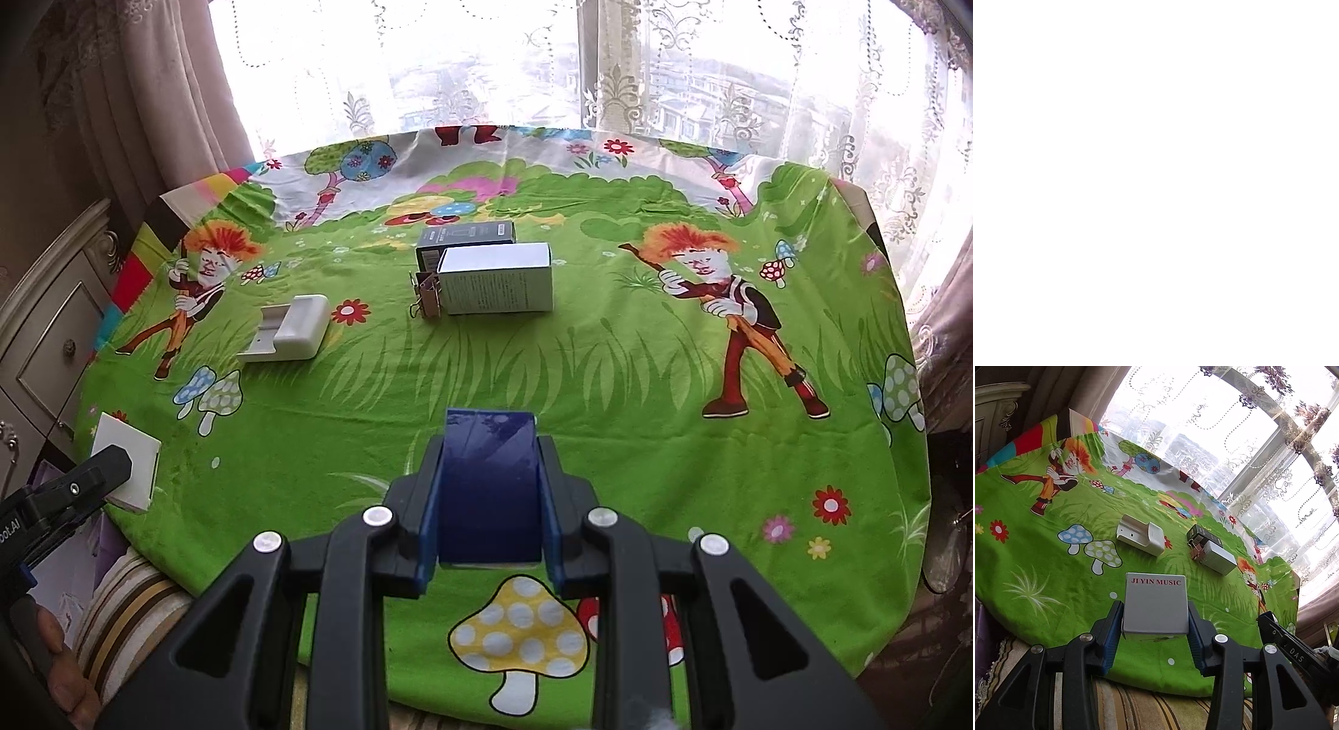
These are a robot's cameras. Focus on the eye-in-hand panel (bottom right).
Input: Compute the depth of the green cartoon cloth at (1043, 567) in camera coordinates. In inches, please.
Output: The camera is 6.8 inches from the green cartoon cloth at (1043, 567).
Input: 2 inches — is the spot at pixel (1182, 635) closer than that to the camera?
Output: No
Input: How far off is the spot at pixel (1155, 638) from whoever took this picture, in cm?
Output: It's roughly 9.5 centimetres from the lens.
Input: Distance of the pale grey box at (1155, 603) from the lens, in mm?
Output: 98 millimetres, roughly.
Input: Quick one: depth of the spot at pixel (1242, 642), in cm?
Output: Around 26.9 centimetres.
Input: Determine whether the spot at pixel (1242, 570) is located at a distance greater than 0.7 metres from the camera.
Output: No
